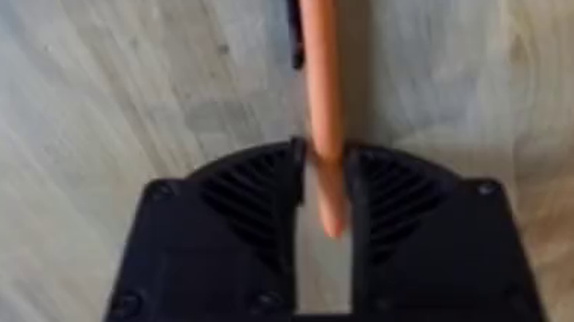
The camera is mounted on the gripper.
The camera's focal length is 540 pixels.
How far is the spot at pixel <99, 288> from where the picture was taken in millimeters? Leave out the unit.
257

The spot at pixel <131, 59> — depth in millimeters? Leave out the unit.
182

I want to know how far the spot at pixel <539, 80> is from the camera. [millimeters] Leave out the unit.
186

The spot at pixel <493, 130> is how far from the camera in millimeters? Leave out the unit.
200

